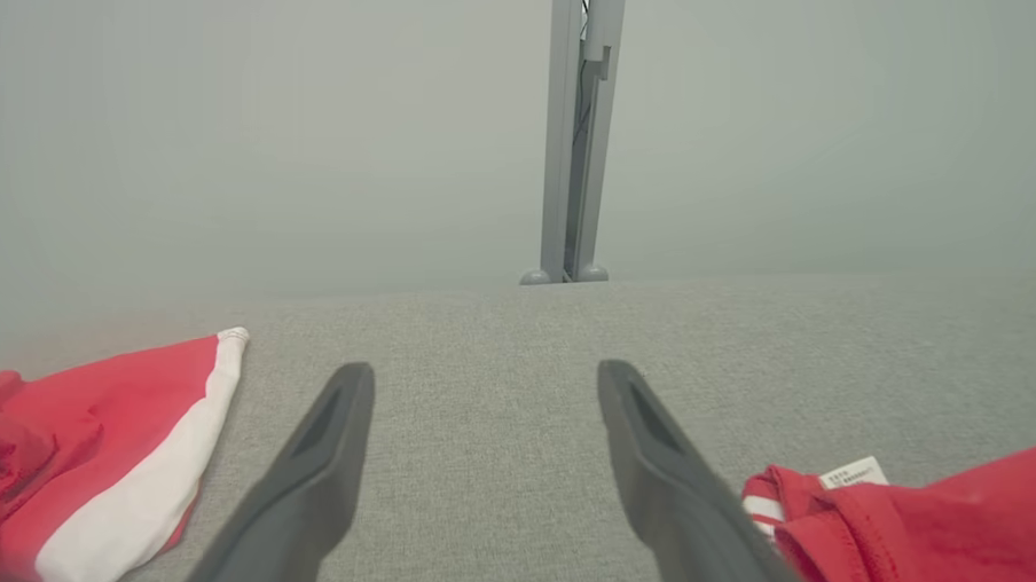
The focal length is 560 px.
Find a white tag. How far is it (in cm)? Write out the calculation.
Position in the image: (860, 471)
Endpoints: (822, 475), (881, 470)
Size in pixels = sqrt((881 - 822)^2 + (475 - 470)^2) = 59 px
True size ≈ 2.3 cm
Distance from the camera = focal length * true size / size in pixels = 560 * 2.3 / 59 = 21.8 cm
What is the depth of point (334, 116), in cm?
61.0
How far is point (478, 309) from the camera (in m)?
0.40
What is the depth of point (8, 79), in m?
0.56
